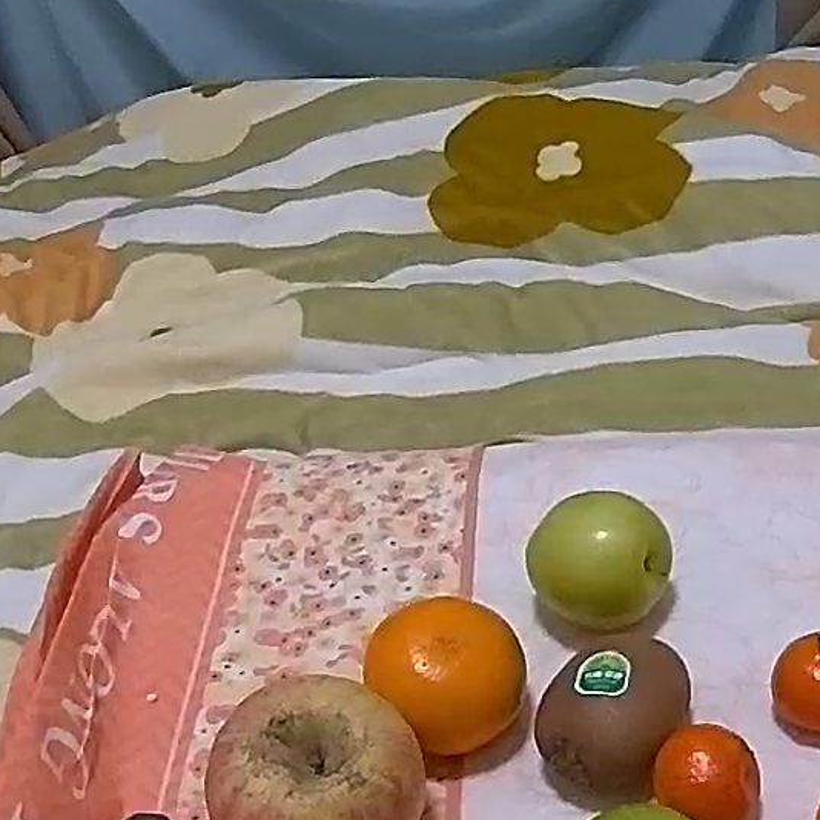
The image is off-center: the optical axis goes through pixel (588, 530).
**Question:** What would the coordinates of the kiwi be in the camera's reference frame (x forward, y right, z down), in cm?
**Answer:** (38.8, 2.0, 4.8)

**Question:** I need the 3D location of the brownish apple in the camera's coordinate frame (x forward, y right, z down). What is it in cm?
**Answer:** (35.2, -7.6, 6.6)

